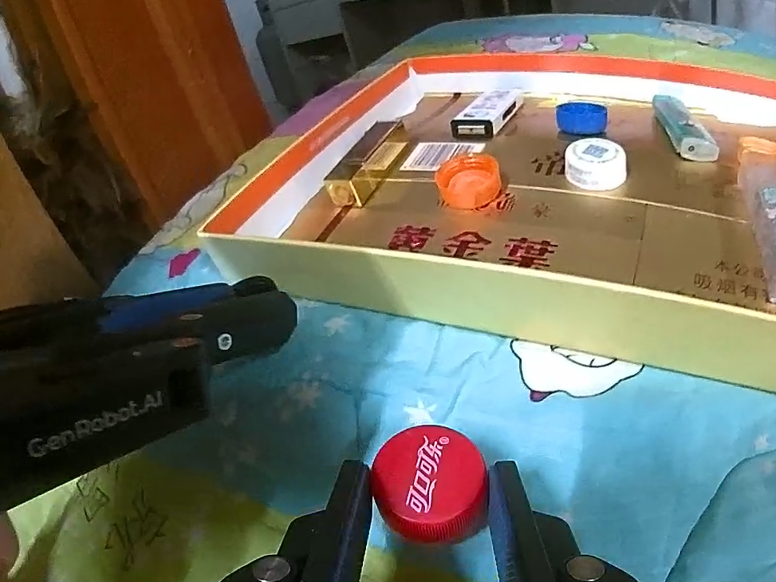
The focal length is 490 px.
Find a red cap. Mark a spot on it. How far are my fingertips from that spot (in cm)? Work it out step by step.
Where the fingertips would meet: pixel (437, 483), depth ≈ 12.9 cm
Red cap: pixel (426, 476), depth ≈ 11.8 cm
Ahead = object depth - fingertip depth = 11.8 - 12.9 = -1.1 cm
Right of the fingertips ≈ -0.3 cm
Down from the fingertips ≈ -0.5 cm
Distance = √(ahead² + right² + down²) = √((-1.1)² + (-0.3)² + (-0.5)²) = 1.2 cm
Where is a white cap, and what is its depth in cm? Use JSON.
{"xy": [594, 162], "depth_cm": 20.6}
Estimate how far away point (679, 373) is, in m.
0.148
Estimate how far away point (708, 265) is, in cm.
17.3
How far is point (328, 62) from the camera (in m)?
1.863
